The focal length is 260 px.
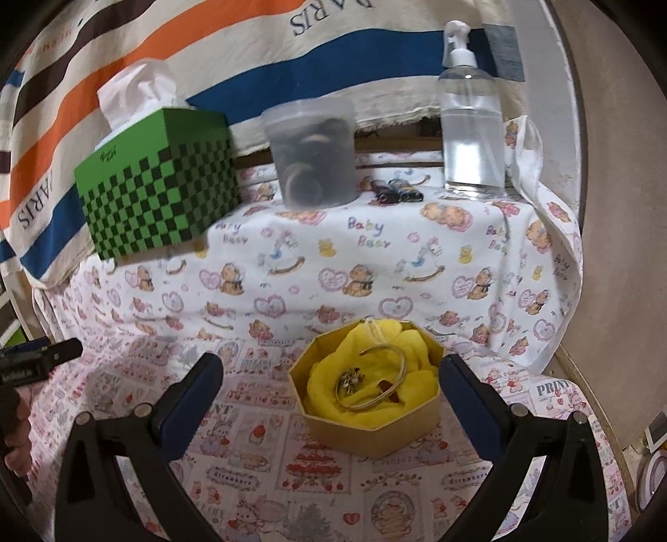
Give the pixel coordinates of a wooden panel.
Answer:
(617,208)

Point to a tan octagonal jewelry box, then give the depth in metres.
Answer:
[371, 421], 0.152 metres

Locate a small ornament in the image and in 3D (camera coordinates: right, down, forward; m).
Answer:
(352,379), at (0.017, 0.082, 0.202)

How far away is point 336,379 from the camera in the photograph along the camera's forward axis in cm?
20.4

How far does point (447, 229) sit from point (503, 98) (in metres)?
0.171

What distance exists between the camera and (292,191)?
0.231m

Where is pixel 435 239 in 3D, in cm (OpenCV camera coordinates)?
(9.1, -3.7, 21.0)

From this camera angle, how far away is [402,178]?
0.946 ft

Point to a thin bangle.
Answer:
(375, 379)

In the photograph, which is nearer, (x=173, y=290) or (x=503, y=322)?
(x=503, y=322)

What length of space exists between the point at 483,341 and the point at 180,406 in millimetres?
303

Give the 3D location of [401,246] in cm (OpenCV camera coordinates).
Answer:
(6.1, -3.0, 21.6)

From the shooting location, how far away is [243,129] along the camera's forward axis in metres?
0.269

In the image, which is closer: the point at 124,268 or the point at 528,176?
the point at 528,176

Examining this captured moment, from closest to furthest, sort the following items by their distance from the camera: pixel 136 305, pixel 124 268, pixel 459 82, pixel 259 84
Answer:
1. pixel 459 82
2. pixel 259 84
3. pixel 124 268
4. pixel 136 305

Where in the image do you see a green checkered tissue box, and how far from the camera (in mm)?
[162, 183], 184 mm

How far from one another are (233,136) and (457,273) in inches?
12.18

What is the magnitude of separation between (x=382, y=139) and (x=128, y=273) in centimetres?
39.7

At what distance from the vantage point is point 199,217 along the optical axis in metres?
0.224

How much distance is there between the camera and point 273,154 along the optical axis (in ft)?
0.730

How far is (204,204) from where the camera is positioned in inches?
9.09

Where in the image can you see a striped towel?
(208,50)

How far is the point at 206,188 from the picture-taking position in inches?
9.22
